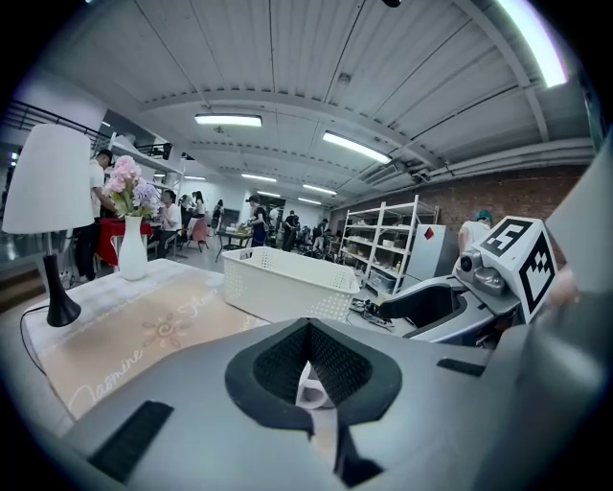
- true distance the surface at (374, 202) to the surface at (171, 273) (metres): 4.81
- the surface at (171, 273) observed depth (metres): 0.42
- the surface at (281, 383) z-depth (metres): 0.06
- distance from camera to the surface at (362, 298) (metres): 2.50
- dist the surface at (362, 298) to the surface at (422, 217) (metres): 2.03
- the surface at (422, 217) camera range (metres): 2.42
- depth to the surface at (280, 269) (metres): 0.57
